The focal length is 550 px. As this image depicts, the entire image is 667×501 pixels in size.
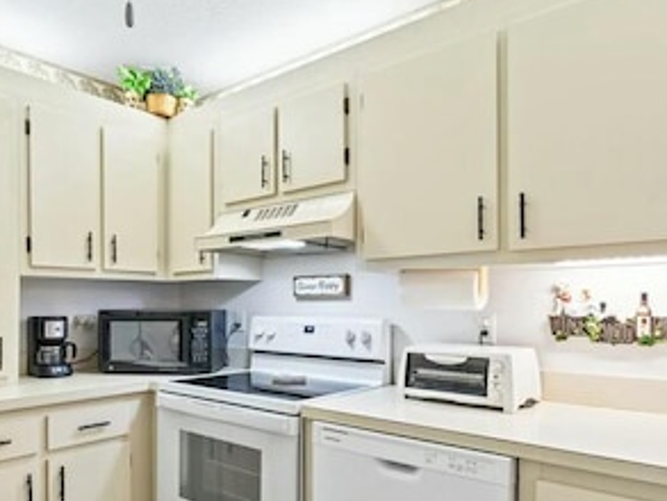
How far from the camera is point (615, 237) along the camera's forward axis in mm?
1561

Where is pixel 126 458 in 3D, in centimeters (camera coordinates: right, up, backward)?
(-87, -88, -211)

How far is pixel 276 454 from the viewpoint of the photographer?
172 centimetres

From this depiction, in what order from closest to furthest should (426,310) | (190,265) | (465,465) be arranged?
1. (465,465)
2. (426,310)
3. (190,265)

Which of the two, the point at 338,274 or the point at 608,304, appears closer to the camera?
the point at 608,304

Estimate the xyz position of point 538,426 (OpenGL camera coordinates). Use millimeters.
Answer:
(538, -483, -1473)

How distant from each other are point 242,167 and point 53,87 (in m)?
0.87

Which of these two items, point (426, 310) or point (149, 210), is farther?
point (149, 210)

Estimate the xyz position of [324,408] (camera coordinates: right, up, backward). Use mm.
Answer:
(-37, -503, -1657)

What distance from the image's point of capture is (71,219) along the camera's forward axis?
234 cm

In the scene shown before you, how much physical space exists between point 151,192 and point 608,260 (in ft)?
6.49

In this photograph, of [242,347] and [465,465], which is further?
[242,347]

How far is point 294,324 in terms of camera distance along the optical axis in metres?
2.46

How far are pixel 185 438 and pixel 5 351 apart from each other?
0.81 meters

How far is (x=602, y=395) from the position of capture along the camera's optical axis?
178cm

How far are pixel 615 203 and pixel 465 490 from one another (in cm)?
86

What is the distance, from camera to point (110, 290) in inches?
110

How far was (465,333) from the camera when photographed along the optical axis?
6.85ft

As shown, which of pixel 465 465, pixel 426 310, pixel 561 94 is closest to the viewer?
pixel 465 465

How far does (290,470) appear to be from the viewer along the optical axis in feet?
5.54

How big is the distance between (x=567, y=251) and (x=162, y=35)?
6.52ft

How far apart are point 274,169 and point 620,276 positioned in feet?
4.33

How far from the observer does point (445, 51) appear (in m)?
1.92
